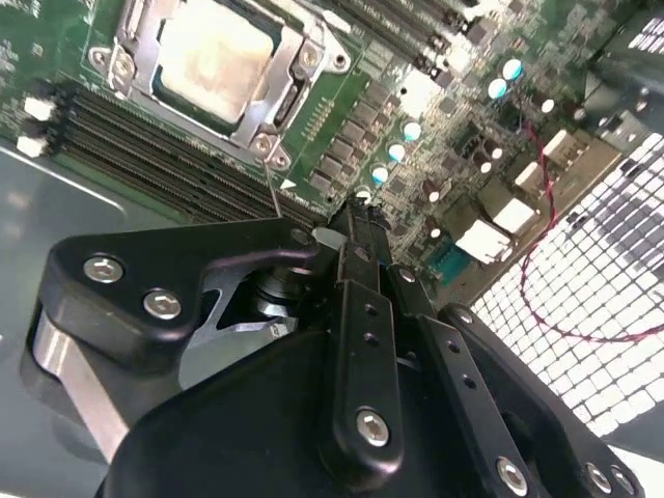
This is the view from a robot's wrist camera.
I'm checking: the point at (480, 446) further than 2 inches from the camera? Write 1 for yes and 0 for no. 1
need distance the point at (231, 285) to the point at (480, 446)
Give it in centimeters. 6.0 centimeters.
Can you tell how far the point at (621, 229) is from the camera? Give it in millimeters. 154 millimeters.
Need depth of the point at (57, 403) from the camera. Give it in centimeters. 7.7 centimeters.
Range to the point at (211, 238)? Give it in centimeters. 9.2 centimeters.
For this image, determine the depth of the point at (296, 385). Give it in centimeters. 7.2 centimeters.
